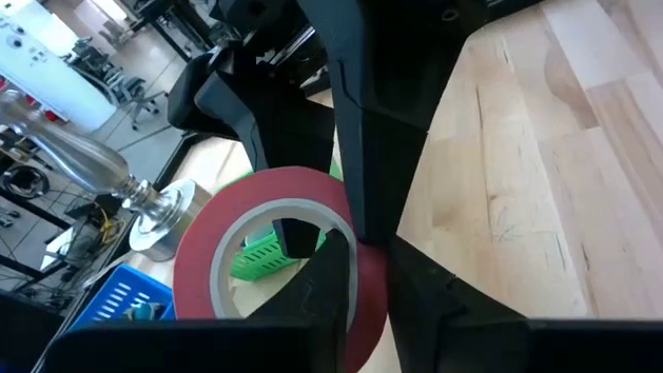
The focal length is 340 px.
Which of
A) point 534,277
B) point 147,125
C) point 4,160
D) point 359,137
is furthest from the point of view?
point 147,125

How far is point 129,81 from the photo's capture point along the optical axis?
428.7 centimetres

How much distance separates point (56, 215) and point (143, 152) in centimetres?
97.2

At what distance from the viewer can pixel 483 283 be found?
23.0 cm

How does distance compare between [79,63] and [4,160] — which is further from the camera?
[79,63]

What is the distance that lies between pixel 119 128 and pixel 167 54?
1102 millimetres

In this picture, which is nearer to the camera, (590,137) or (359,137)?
(359,137)

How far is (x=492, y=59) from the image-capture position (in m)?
0.368

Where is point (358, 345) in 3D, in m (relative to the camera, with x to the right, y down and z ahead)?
(0.007, 0.041, 0.089)

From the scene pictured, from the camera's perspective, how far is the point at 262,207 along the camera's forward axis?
0.098 meters

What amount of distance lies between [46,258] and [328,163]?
3813 millimetres

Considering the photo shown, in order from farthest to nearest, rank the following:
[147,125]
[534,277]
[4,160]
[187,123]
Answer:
[147,125] > [4,160] > [534,277] > [187,123]

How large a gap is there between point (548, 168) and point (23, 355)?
3107 mm

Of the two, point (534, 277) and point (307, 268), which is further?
point (534, 277)

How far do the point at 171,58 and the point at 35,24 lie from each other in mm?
1552

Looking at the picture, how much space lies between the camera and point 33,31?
13.317 feet

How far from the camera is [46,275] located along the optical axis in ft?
9.370

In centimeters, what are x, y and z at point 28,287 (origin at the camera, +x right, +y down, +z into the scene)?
(-244.0, 81.2, 274.3)

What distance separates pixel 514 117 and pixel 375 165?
0.265 m

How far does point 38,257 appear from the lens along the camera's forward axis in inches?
124.47

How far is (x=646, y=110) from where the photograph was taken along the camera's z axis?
0.792 feet

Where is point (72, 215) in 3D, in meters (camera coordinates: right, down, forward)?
(-2.405, 0.269, 3.156)

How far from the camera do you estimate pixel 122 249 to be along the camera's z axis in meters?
0.545
